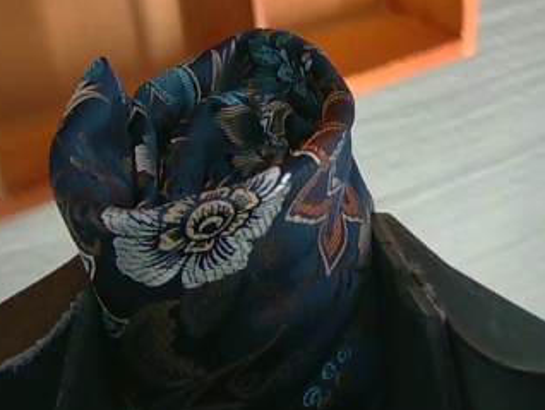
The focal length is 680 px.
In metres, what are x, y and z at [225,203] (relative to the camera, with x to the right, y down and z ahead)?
(-0.007, 0.000, 0.097)

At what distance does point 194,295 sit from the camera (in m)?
0.102

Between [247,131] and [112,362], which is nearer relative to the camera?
[112,362]

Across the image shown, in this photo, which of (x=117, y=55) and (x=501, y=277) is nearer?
(x=117, y=55)

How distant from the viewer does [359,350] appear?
120mm

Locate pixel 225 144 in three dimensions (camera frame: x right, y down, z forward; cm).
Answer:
(-0.9, -1.1, 12.7)

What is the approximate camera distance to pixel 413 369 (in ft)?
0.307

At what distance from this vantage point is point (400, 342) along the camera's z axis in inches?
4.01

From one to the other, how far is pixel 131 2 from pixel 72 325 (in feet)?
0.517

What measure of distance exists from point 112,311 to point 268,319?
0.080 ft

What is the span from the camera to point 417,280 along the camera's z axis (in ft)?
0.332

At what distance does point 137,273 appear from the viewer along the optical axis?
0.101m

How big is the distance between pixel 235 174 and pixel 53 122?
12.0 cm

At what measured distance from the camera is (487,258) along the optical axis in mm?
401

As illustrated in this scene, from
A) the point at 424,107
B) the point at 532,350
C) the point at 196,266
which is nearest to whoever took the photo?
the point at 532,350

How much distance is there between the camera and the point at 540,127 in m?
0.370

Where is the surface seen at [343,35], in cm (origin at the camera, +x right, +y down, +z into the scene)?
(2.8, -6.6, 25.8)

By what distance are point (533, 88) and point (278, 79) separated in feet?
0.862

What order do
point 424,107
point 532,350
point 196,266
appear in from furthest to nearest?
1. point 424,107
2. point 196,266
3. point 532,350

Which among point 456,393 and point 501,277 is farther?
point 501,277

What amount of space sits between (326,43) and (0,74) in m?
0.117

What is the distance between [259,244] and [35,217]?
16.5 cm

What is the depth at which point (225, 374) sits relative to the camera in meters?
0.110
